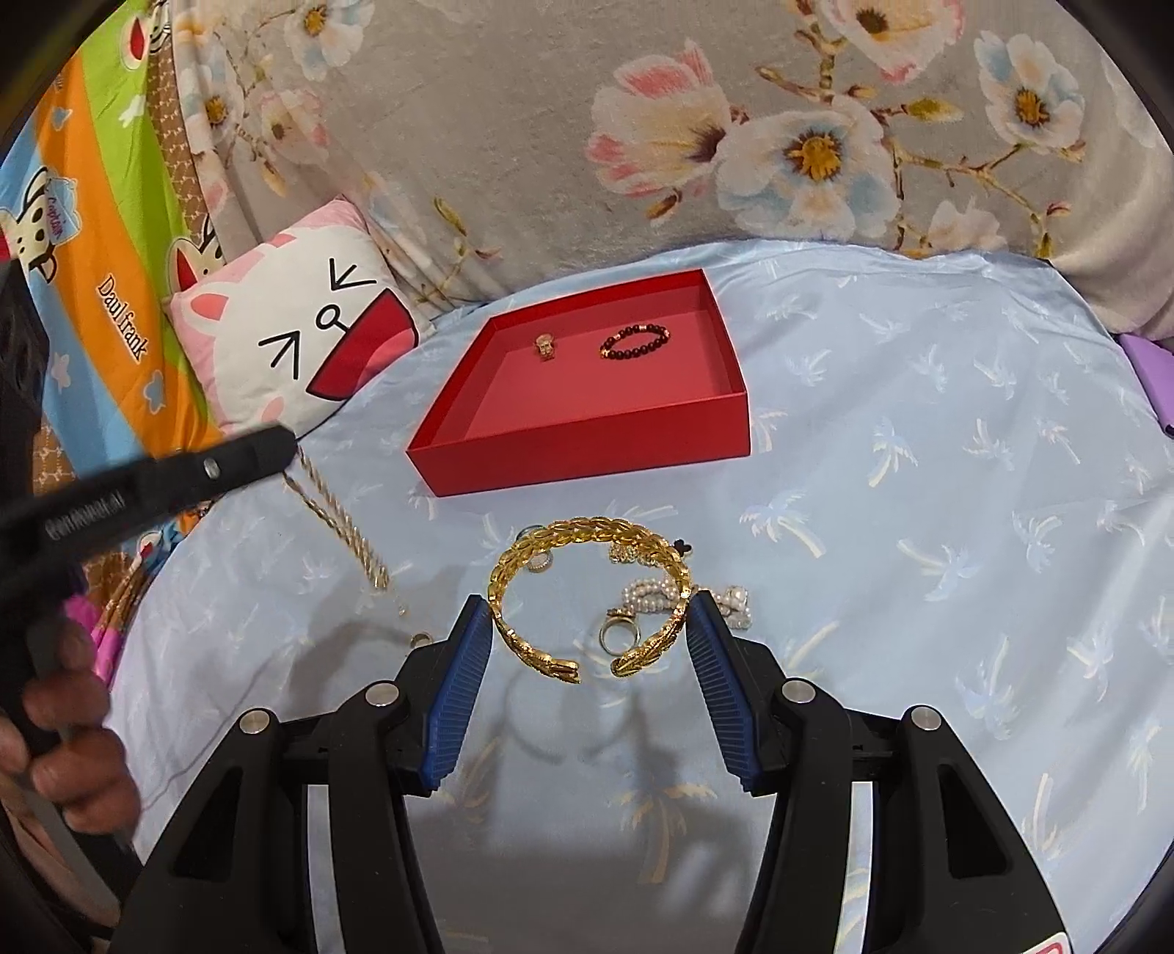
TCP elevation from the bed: 3.4 inches
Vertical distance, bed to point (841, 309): 0.9 inches
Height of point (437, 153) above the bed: 10.5 inches
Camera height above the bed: 7.8 inches
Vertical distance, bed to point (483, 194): 7.3 inches
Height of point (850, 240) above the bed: 2.0 inches
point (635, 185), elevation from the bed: 5.7 inches
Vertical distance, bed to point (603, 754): 0.0 inches
